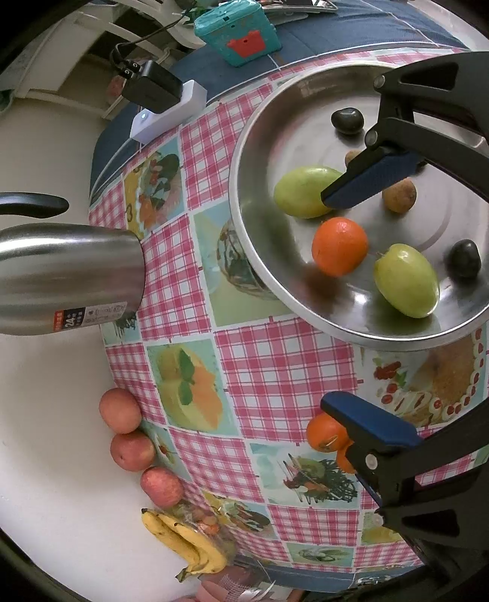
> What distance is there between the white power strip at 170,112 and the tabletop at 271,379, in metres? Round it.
Approximately 0.32m.
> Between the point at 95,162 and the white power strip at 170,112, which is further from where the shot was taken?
The point at 95,162 is more distant.
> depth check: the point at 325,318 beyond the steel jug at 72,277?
No
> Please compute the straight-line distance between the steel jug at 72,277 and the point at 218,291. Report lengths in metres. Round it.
Just about 0.16m.
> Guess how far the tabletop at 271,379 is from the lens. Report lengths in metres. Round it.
Roughly 0.20m.
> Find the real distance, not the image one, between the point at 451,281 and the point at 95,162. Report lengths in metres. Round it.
Roughly 0.58m.
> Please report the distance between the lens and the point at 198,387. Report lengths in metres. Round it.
Roughly 0.24m from the viewpoint.
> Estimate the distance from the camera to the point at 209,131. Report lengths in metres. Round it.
The point at 209,131 sits about 0.20m away.
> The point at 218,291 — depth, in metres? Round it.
I'd estimate 0.21m.
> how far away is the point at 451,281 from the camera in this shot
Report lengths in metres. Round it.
It's about 0.13m away.
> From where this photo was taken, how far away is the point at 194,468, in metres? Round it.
I'd say 0.26m.
